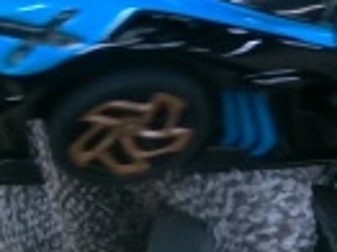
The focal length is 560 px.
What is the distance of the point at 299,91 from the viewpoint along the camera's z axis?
8.0 cm

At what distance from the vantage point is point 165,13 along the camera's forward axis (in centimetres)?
7.4

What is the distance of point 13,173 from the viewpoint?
100 millimetres

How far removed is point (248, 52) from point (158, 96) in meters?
0.01

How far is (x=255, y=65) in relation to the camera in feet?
0.25

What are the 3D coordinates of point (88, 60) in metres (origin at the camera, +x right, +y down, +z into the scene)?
(-0.010, -0.008, 0.072)

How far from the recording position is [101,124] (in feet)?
0.25

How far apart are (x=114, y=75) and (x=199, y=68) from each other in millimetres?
11

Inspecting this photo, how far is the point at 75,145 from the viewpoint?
0.08 metres

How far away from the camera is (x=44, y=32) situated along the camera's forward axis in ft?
0.24

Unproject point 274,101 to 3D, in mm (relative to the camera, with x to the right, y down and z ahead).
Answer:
(15, -3, 81)

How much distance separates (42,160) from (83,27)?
0.105 feet

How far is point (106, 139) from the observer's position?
0.08 meters

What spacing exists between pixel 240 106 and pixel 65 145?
2.5 centimetres

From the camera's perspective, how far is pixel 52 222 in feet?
0.39

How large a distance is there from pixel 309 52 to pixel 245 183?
0.02 metres

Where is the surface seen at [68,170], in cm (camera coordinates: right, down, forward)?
(-1.4, 0.7, 8.1)
